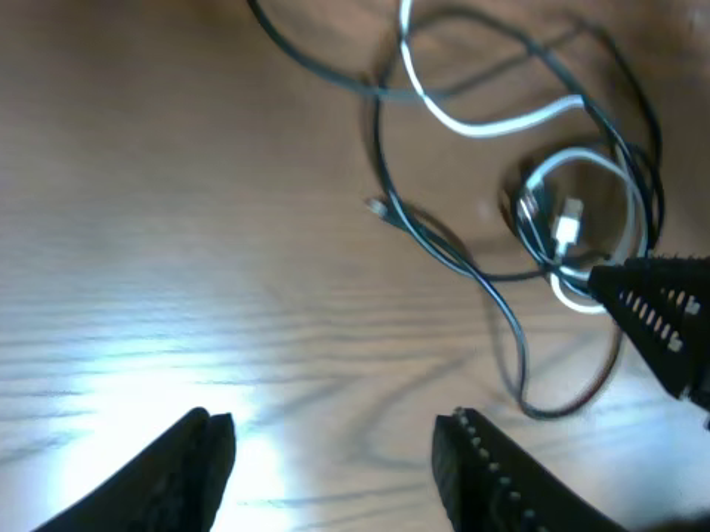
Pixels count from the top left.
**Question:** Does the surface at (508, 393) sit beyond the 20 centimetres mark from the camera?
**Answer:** yes

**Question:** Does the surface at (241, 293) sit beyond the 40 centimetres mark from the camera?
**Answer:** no

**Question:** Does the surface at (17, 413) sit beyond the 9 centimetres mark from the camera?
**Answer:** yes

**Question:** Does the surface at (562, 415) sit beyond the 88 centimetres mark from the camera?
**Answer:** no

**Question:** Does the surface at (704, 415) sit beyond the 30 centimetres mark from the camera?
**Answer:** yes

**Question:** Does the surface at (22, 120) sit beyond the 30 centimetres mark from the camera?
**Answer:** no

